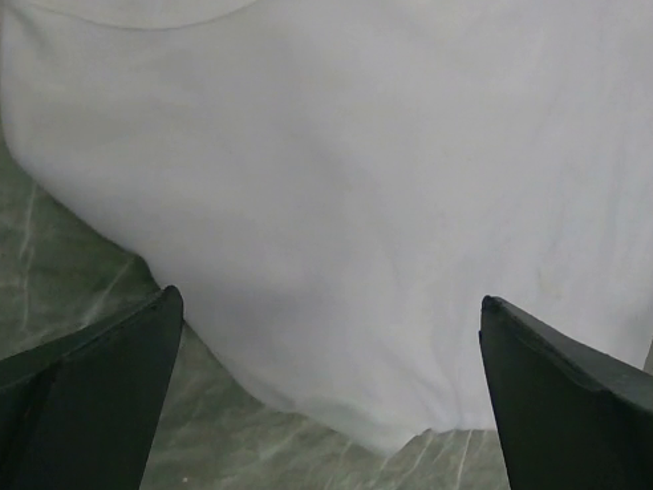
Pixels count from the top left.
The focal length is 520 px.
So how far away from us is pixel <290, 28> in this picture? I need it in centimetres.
Maybe 22 cm.
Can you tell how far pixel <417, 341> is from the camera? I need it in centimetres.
Roughly 31 cm.
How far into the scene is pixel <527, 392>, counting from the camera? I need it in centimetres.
The depth is 11 cm.
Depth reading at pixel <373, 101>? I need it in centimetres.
It's about 25 cm away.
